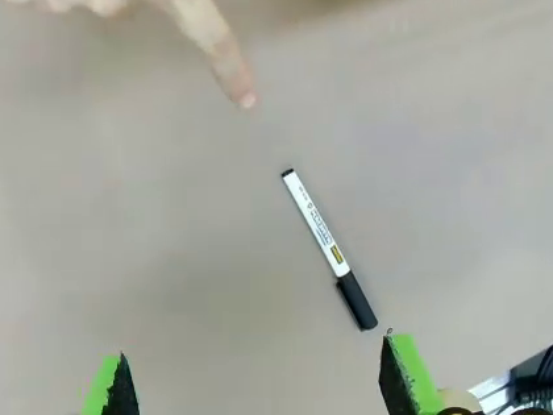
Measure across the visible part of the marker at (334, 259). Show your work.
Physical size ~ 13.6 cm
Edge pixels: (290, 170), (369, 328)
Size in the image = sqrt((369 - 290)**2 + (328 - 170)**2) = 177 px
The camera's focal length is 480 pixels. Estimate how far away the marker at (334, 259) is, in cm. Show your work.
Depth = focal length * physical size / size in the image = 480 * 13.6 / 177 = 36.9 cm
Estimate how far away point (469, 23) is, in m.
0.328
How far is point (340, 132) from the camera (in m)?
0.345
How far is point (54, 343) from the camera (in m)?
0.376
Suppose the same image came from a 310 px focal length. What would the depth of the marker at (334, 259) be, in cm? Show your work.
Depth = focal length * physical size / size in the image = 310 * 13.6 / 177 = 23.8 cm
